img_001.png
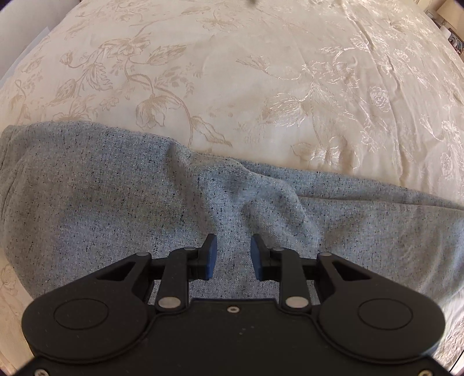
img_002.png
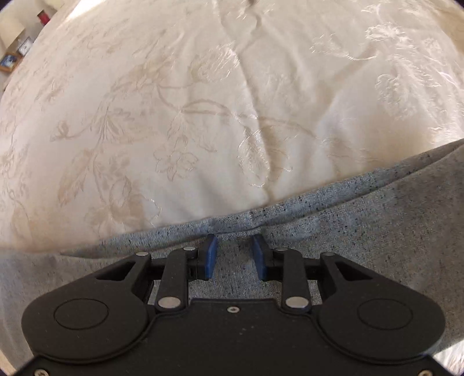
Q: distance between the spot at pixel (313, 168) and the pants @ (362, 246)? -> 2.7 in
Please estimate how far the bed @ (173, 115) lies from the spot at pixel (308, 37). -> 6.9 in
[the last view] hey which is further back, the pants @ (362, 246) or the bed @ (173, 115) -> the bed
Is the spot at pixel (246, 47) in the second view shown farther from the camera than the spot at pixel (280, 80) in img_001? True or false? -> false
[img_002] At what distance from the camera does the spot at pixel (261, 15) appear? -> 8.4 in
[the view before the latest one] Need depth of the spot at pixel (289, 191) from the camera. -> 7.7 in
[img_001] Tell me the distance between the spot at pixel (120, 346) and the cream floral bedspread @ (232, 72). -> 11.6 in
